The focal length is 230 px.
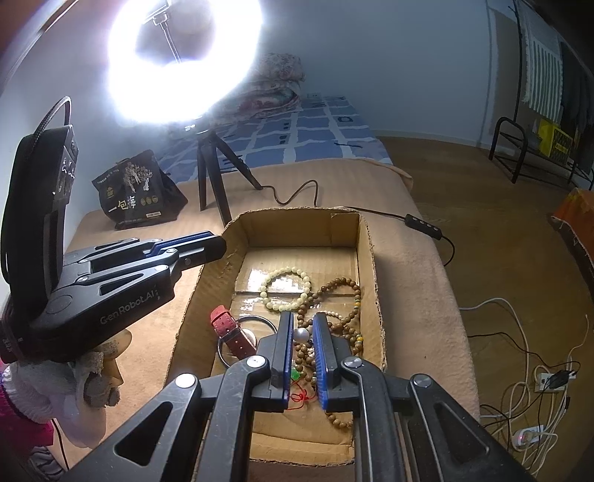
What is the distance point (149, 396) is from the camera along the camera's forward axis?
195 mm

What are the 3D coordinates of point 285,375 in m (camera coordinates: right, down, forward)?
(-0.005, 0.043, 0.075)

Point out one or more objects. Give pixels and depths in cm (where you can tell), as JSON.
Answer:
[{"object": "red watch strap", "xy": [232, 330], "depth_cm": 18.7}, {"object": "power strip", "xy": [527, 437]}, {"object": "pale bead bracelet", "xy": [284, 289]}, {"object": "black bag", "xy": [137, 193], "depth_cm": 39.5}, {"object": "black tripod", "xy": [216, 185], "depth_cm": 34.1}, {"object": "white pearl", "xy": [302, 334]}]

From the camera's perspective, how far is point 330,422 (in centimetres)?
16.7

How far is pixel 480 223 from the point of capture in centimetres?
74.4

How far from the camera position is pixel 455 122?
1198 millimetres

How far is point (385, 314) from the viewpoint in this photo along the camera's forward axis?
242 mm

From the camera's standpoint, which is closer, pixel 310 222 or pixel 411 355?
pixel 411 355

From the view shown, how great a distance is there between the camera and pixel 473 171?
1.029 metres

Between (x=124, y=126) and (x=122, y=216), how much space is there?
628 mm

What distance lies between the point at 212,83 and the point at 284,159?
1.123ft

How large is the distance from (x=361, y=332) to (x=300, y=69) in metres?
1.080

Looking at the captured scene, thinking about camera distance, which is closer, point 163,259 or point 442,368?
point 163,259

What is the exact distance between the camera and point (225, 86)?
231mm

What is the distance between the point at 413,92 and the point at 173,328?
5.839 ft

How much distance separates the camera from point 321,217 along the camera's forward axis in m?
0.279

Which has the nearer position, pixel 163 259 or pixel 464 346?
pixel 163 259

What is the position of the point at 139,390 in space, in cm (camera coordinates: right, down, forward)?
(-20.2, 17.0, 20.0)
